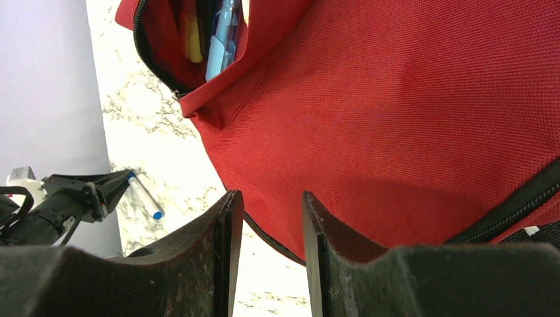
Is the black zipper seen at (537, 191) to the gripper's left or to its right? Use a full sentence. To reach the black zipper seen at (537, 191), the hand has to go right.
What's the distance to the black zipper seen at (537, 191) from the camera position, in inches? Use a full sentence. The camera is separated from the black zipper seen at (537, 191) by 4.1 inches.
